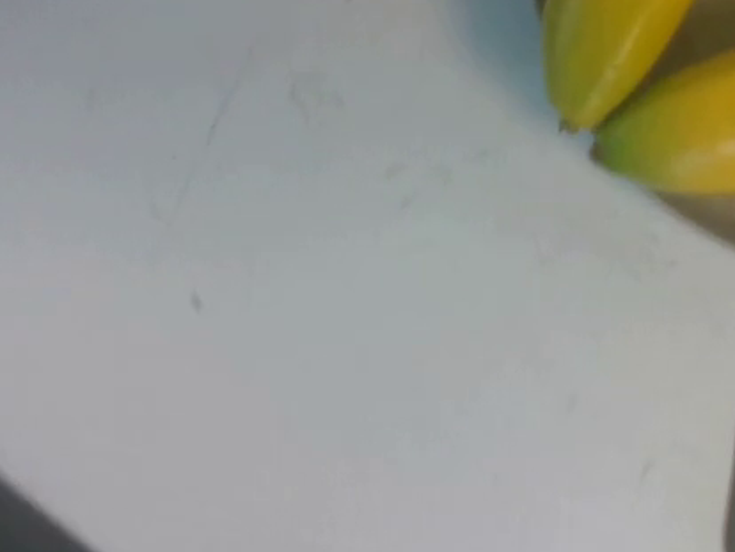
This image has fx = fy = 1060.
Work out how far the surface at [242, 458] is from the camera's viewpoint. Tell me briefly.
The surface at [242, 458] sits about 0.328 meters away.
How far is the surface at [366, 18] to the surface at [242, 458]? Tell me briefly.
I'd say 0.137 meters.
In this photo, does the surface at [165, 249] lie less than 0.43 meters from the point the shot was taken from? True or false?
True.
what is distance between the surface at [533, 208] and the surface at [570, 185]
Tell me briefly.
They're about 0.012 meters apart.
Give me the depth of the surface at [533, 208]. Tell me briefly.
Somewhere near 0.303 meters.
